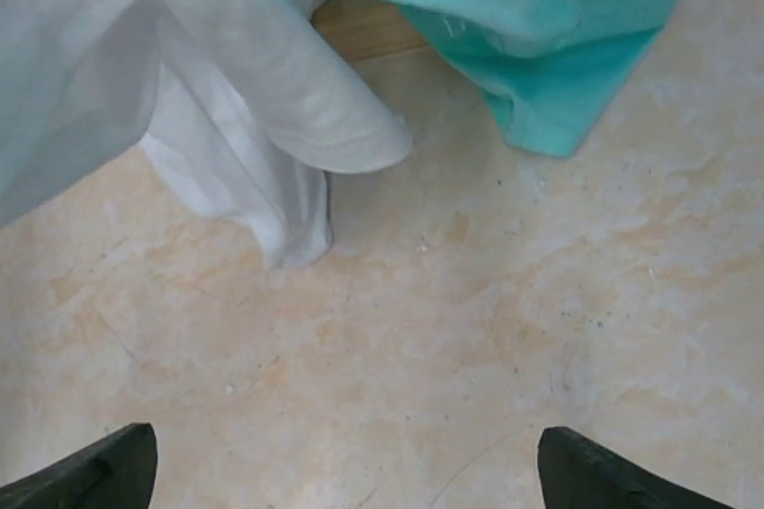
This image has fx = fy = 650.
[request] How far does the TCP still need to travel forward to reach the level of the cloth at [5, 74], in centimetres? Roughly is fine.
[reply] Approx. 9 cm.
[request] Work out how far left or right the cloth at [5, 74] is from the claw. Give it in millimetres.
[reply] That's 93 mm left.
